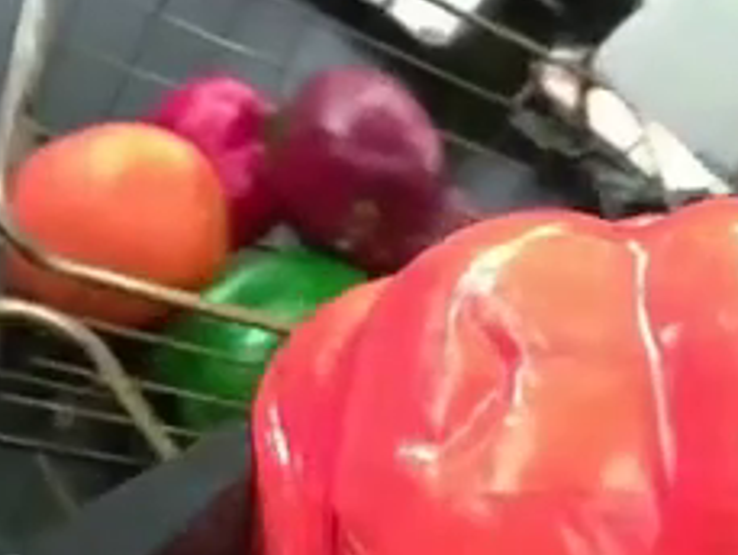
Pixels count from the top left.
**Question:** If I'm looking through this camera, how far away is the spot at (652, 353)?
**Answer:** The depth is 7.7 centimetres.

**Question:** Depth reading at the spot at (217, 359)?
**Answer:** 37.0 centimetres, roughly.

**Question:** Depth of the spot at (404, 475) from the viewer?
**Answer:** Its depth is about 7.7 centimetres.

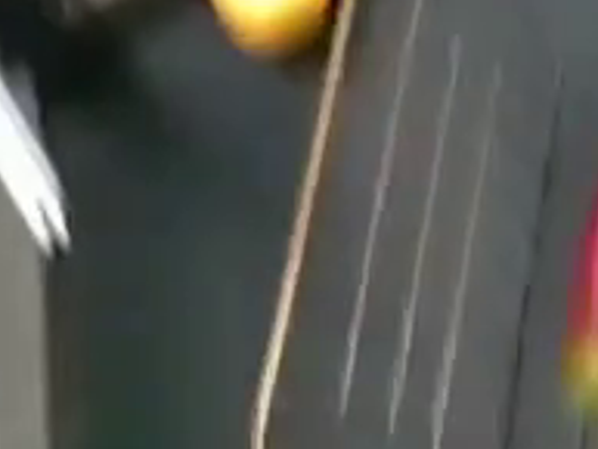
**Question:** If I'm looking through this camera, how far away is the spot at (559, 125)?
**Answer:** The depth is 40.9 centimetres.

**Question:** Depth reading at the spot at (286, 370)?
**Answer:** 43.1 centimetres, roughly.

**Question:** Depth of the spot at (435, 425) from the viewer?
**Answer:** Its depth is about 38.7 centimetres.

